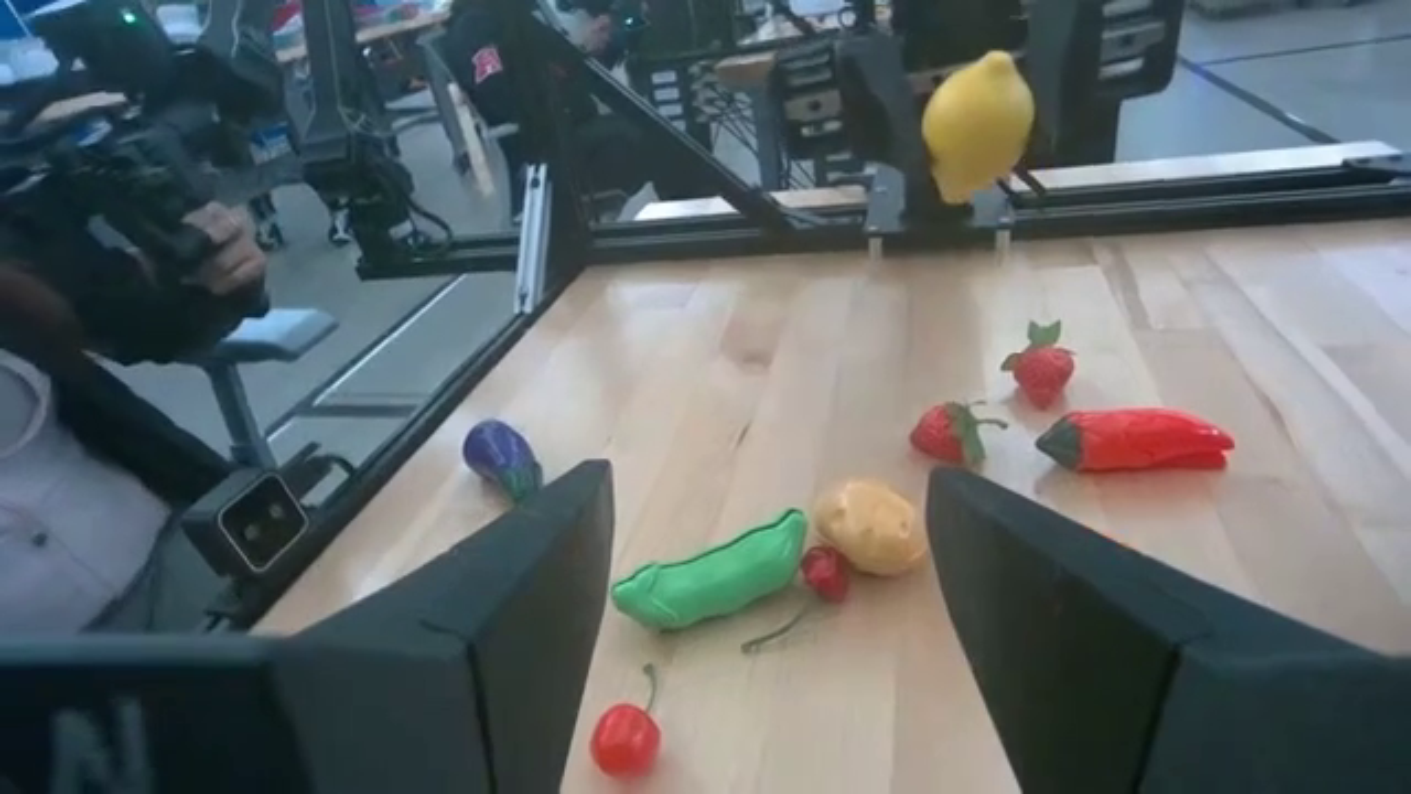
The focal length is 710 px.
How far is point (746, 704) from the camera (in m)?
0.290
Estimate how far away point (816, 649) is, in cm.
30.7
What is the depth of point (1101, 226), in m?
0.603
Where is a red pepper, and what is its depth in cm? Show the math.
Position in the image: (1129, 440)
Endpoints: (1134, 408), (1135, 468)
Size in pixels = sqrt((1135 - 1134)^2 + (468 - 408)^2) = 60 px
Real size ≈ 3.0 cm
Distance from the camera = focal length * real size / size in pixels = 710 * 3.0 / 60 = 35.5 cm
